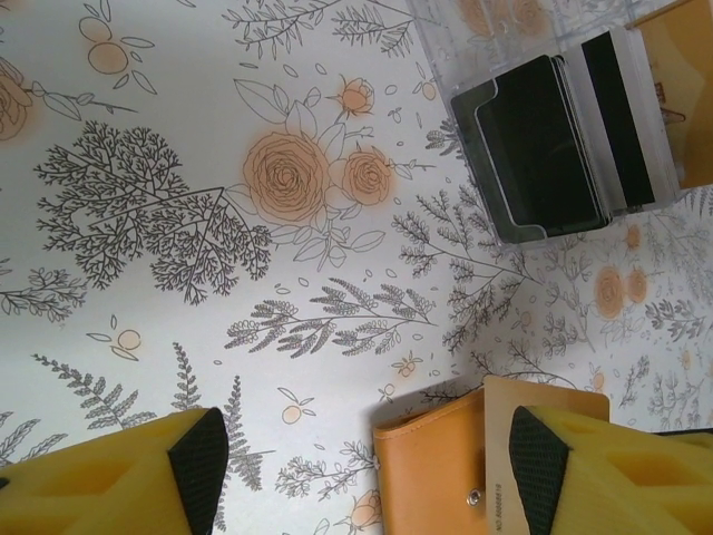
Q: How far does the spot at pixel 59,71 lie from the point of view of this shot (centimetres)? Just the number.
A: 14.8
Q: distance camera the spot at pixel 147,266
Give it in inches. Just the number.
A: 6.3
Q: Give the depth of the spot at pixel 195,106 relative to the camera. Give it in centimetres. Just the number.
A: 17.1
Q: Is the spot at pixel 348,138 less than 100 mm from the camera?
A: nope
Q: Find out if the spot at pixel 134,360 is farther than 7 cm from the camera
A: yep
